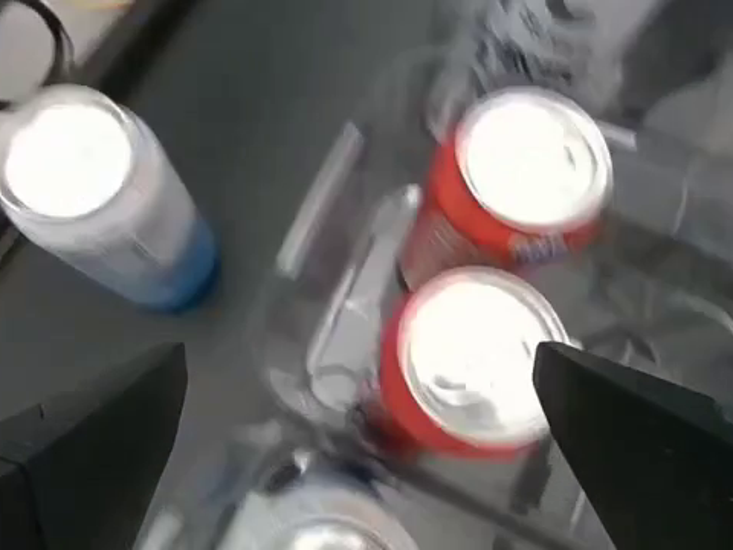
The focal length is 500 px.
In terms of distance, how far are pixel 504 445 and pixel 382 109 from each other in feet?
0.801

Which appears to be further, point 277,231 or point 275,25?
point 275,25

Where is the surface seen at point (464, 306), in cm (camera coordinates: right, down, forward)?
(3.1, 1.0, 16.0)

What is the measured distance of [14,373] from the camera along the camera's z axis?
0.266 metres

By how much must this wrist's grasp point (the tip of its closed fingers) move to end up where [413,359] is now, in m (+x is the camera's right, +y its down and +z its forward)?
(0.014, 0.006, 0.046)

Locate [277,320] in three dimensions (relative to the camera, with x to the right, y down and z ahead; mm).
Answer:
(-52, 26, 284)

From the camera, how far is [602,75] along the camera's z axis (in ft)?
1.148

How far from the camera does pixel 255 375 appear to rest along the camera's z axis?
27.5 cm

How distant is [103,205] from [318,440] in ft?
0.536

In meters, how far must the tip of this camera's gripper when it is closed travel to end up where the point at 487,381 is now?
0.059

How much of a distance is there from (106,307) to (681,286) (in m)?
0.342

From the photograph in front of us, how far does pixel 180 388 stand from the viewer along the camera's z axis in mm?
101

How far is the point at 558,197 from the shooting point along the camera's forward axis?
0.175 metres

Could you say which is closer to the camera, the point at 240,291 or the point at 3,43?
the point at 240,291

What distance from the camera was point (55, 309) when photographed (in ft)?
0.912

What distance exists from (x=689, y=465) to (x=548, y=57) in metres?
0.341

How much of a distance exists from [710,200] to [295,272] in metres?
0.280

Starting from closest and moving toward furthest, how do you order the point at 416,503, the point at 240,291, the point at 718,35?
the point at 416,503 < the point at 240,291 < the point at 718,35

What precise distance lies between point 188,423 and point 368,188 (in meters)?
0.160

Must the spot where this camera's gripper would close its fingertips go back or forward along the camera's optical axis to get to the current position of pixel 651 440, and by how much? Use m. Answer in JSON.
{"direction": "back", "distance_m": 0.032}

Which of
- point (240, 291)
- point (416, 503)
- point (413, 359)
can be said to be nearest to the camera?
point (413, 359)

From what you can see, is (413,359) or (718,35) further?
(718,35)

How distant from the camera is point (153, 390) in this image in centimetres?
8.7

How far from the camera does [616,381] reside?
8.6cm

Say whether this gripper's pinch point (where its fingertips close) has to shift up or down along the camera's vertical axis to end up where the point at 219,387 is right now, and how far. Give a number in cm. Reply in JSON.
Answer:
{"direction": "down", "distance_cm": 4.3}

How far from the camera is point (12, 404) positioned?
261 mm

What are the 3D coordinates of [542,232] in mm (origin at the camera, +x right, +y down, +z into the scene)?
(60, -14, 174)
